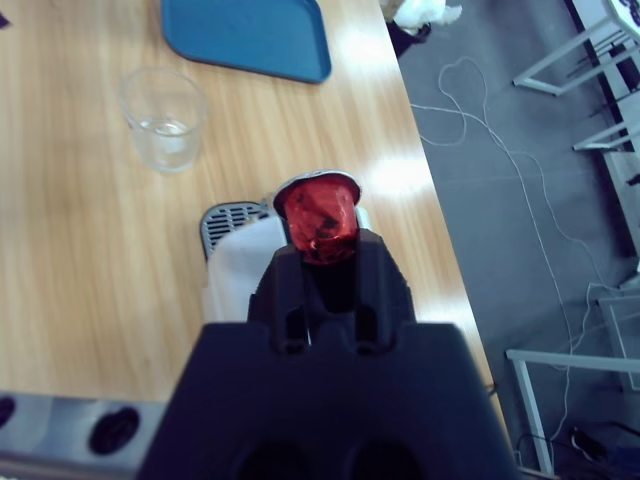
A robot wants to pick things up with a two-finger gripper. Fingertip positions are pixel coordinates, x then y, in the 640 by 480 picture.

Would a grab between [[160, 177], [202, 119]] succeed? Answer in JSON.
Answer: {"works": true}

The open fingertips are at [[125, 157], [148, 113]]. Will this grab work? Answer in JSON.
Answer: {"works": true}

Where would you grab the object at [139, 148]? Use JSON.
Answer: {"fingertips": [[120, 135], [205, 148]]}

